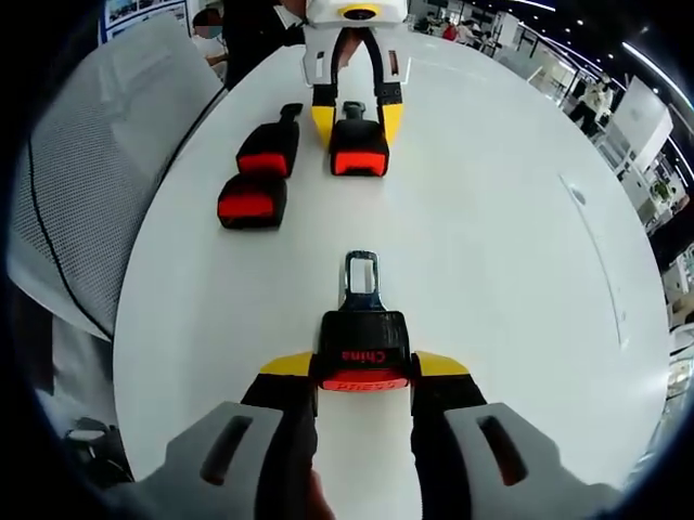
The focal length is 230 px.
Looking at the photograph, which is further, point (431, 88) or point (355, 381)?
point (431, 88)

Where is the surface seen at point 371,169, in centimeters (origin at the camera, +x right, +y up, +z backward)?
(1.5, 8.0, -18.9)

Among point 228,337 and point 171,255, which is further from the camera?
point 171,255

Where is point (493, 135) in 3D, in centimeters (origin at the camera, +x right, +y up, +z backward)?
(22.1, 19.8, -27.4)

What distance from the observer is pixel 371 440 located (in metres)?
0.110

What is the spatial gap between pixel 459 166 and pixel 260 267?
231 mm

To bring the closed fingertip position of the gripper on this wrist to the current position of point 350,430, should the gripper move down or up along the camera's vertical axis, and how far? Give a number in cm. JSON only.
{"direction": "down", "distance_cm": 4.0}

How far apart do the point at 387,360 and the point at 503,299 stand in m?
0.117

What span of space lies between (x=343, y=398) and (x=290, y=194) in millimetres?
163

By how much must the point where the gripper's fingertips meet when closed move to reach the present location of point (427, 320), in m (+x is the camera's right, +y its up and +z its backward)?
(0.046, 0.022, -0.023)

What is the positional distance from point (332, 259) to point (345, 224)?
0.104 ft

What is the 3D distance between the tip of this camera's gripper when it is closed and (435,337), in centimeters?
5.5

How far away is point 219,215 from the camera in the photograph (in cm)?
15.2

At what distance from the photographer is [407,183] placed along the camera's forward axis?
0.205 meters

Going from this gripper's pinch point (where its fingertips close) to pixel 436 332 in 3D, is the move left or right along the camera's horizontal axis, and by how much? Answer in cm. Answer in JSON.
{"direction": "right", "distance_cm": 5.2}

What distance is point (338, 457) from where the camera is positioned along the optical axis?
0.103 meters

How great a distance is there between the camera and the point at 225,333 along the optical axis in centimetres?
13.2

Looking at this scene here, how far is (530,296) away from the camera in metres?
0.162

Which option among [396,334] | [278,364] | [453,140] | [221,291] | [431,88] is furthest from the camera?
[431,88]

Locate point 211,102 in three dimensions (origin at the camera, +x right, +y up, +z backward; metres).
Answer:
(-0.248, 0.278, -0.272)

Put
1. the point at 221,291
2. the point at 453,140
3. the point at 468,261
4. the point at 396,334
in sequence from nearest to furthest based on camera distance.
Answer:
the point at 396,334 → the point at 221,291 → the point at 468,261 → the point at 453,140

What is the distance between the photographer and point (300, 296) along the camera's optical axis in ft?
0.489

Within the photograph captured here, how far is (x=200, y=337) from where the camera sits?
12.8 cm

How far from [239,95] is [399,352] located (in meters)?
0.448

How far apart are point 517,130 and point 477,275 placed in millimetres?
370

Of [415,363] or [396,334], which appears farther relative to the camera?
[396,334]

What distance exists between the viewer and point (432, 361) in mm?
93
